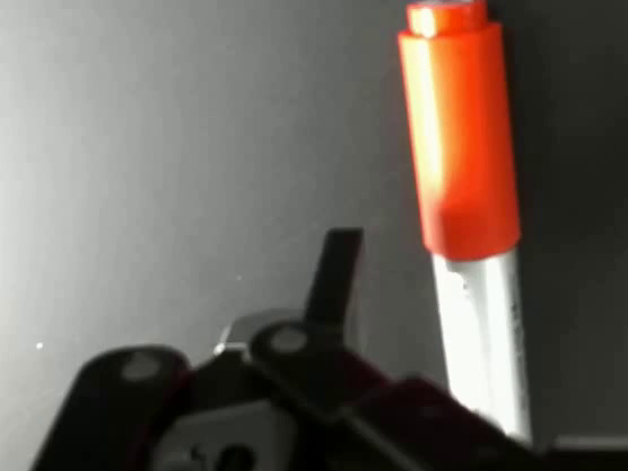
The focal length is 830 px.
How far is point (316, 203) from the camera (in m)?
0.17
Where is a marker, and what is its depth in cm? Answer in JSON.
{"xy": [451, 42], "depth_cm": 14.1}
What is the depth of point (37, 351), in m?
0.19
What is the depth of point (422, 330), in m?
0.18
